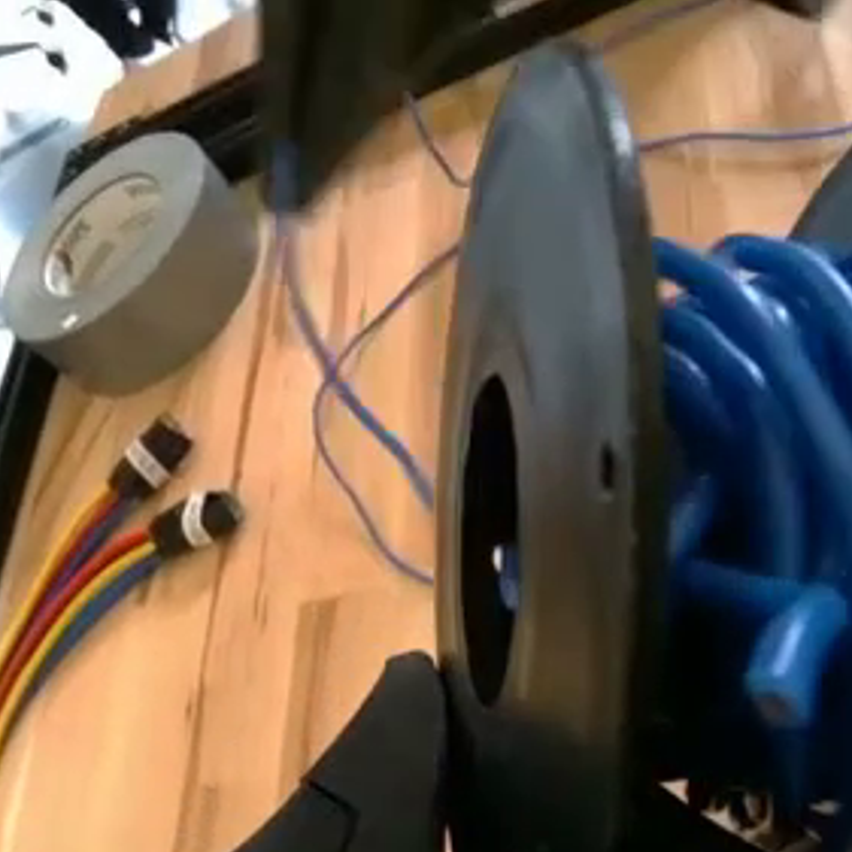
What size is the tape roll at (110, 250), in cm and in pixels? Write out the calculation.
Actual size ≈ 12.7 cm
Opposite edges: (63, 368), (211, 161)
Size in pixels = √((211 - 63)² + (368 - 161)²) = 254 px
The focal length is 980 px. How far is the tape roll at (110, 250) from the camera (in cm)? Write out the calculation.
Distance = focal length · actual size / size in pixels = 980 · 12.7 / 254 = 49.0 cm
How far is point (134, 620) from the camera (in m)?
0.428
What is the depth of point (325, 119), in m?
0.220
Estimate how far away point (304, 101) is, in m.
0.219
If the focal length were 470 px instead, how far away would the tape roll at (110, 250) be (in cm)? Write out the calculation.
Distance = focal length · actual size / size in pixels = 470 · 12.7 / 254 = 23.5 cm
